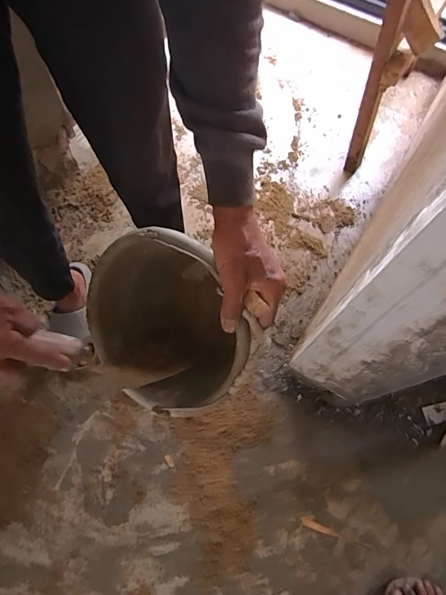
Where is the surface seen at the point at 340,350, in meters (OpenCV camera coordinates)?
(0.186, 0.084, 0.575)

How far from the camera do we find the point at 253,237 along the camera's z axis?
36.9cm

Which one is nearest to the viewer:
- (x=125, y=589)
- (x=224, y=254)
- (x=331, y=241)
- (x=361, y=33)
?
(x=224, y=254)

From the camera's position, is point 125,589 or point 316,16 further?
point 316,16

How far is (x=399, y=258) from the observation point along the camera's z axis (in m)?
0.338

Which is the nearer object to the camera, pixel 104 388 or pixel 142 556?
pixel 142 556

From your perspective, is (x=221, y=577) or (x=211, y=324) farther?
(x=221, y=577)

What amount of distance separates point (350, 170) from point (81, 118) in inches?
33.43

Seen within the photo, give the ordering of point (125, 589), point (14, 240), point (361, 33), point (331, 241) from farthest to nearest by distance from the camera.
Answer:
point (361, 33) > point (331, 241) > point (125, 589) > point (14, 240)

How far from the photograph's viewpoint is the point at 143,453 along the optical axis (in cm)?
80.6

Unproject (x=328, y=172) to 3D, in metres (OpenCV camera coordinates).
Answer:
(0.320, -0.378, 1.105)

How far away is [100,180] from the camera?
107.1 cm

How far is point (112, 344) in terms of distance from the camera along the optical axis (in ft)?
1.770

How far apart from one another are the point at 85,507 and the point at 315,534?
0.480m

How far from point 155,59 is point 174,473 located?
758mm

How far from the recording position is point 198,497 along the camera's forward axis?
2.534ft

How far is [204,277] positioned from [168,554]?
570 millimetres

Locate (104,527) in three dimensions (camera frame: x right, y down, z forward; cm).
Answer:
(-24.6, 47.5, 75.4)

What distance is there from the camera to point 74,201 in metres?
1.034

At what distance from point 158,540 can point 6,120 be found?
30.97 inches

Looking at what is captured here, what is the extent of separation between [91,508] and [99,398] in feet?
0.730

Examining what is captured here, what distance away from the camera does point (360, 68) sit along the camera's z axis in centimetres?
128.8

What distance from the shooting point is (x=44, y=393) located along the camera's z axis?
84.7 cm
